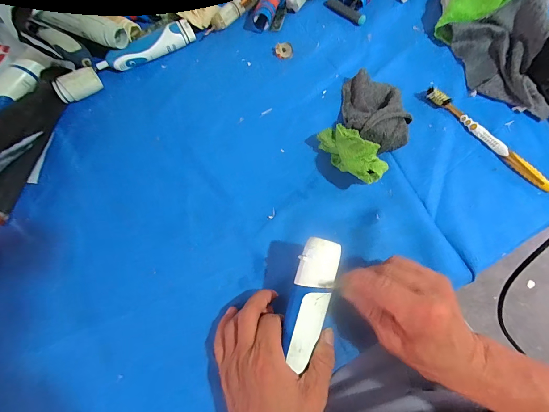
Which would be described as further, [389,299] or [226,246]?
[226,246]

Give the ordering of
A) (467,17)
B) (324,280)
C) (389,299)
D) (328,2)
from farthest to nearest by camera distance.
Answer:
1. (328,2)
2. (467,17)
3. (324,280)
4. (389,299)

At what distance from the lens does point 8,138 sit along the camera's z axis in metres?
0.355

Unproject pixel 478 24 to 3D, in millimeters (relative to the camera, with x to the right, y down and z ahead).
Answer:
(276, -245, 402)

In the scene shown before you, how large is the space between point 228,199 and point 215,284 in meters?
0.100

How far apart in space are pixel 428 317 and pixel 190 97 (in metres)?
0.382

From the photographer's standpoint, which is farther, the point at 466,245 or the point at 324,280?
the point at 466,245

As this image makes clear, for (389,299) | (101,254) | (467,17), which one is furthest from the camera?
(467,17)

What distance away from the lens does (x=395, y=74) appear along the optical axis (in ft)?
1.359

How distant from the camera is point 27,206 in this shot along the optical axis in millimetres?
361

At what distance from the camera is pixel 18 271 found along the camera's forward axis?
0.330m

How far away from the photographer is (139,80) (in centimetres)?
42.8

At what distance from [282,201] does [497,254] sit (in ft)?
0.801

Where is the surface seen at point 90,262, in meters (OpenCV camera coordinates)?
(-0.208, 0.064, 0.334)

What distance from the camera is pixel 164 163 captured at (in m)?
0.373

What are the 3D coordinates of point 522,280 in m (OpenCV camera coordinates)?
(0.751, 0.227, 0.899)

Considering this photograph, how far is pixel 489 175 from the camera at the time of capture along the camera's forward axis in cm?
36.0

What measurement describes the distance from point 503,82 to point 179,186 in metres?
0.443

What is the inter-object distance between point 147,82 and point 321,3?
0.293 meters

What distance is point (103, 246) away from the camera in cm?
34.2

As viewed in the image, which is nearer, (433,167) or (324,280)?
(324,280)

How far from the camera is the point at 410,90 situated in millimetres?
407

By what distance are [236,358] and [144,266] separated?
145mm
